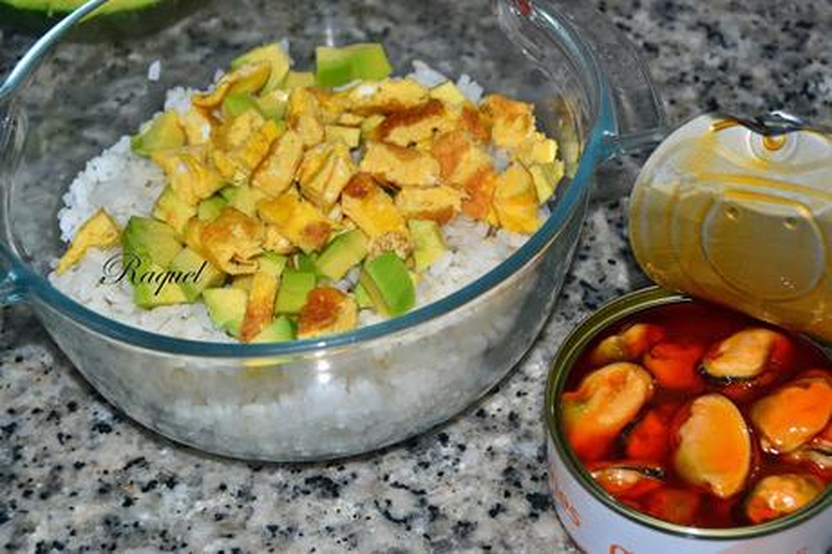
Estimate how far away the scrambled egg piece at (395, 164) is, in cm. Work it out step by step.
Opposite edges: (361, 160), (439, 174)
Real span ≈ 2.1 cm
Span in pixels = √((439 - 361)² + (174 - 160)²) = 79 px
Focal length ≈ 1840 px
Depth = focal length × real span / span in pixels = 1840 × 2.1 / 79 = 48.9 cm
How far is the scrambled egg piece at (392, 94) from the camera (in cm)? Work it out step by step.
Opposite edges: (346, 103), (429, 89)
Real span ≈ 2.3 cm
Span in pixels = √((429 - 346)² + (103 - 89)²) = 84 px
Depth = focal length × real span / span in pixels = 1840 × 2.3 / 84 = 50.4 cm
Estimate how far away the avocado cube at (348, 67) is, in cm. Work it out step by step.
Opposite edges: (315, 68), (389, 63)
Real span ≈ 2.2 cm
Span in pixels = √((389 - 315)² + (68 - 63)²) = 74 px
Depth = focal length × real span / span in pixels = 1840 × 2.2 / 74 = 54.7 cm
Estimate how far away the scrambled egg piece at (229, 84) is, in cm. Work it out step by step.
Opposite edges: (192, 102), (270, 71)
Real span ≈ 2.4 cm
Span in pixels = √((270 - 192)² + (102 - 71)²) = 84 px
Depth = focal length × real span / span in pixels = 1840 × 2.4 / 84 = 52.6 cm
